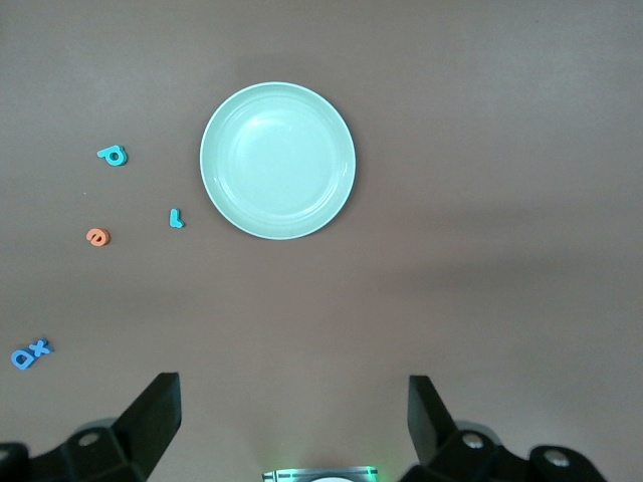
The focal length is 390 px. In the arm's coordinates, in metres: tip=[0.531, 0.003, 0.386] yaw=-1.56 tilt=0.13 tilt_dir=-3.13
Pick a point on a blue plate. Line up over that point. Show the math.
Blue plate: pixel (277, 151)
Where the gripper would land: (313, 218)
Error right in the picture: about -0.046 m
Error up in the picture: about 0.090 m
Picture right, in the arm's axes = (cos(yaw), sin(yaw)) = (cos(-1.56), sin(-1.56)) = (0.011, -1.000)
Picture up, in the arm's axes = (-sin(yaw), cos(yaw)) = (1.000, 0.011)
Move = error right * picture right + error up * picture up = -0.046 * (0.011, -1.000) + 0.090 * (1.000, 0.011) = (0.089, 0.047) m
Goal = tip + move = (0.531, 0.003) + (0.089, 0.047) = (0.620, 0.050) m
Distance to move = sqrt(0.089^2 + 0.047^2) = 0.101 m
Lined up already (within 0.02 m)? 0.101 >= 0.02, so no
